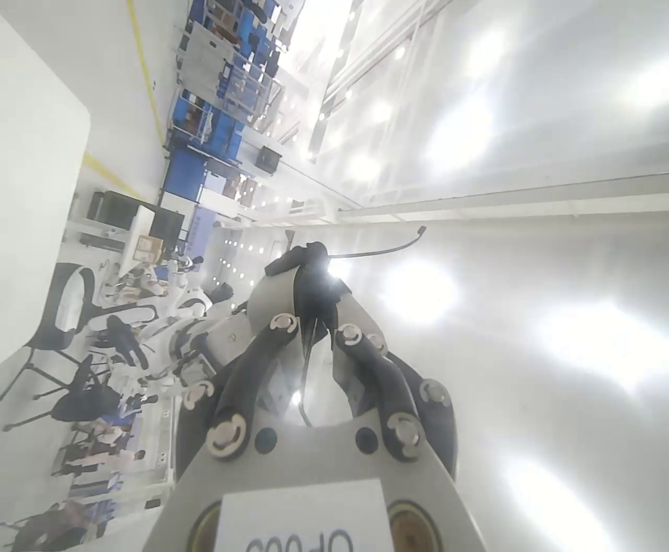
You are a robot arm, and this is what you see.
Is the point at (x=239, y=189) farther from the camera than the point at (x=473, y=222)? Yes
Measured from the camera, is the point at (x=455, y=122) farther than the point at (x=557, y=313)? Yes
Estimate depth: the point at (x=212, y=251). ~22.4 feet
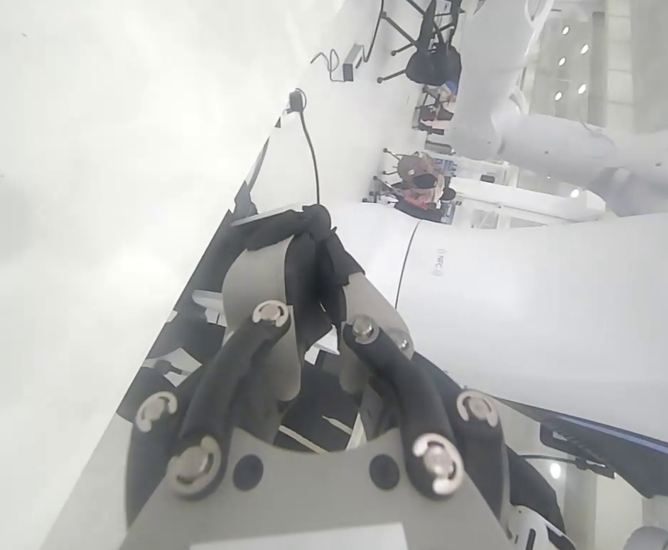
Is the point at (x=410, y=451) farther from the camera than the point at (x=133, y=267)? No
Measured from the camera, is the point at (x=310, y=101) farther than the point at (x=278, y=91)? Yes
Estimate depth: the point at (x=605, y=92). ~13.5 feet
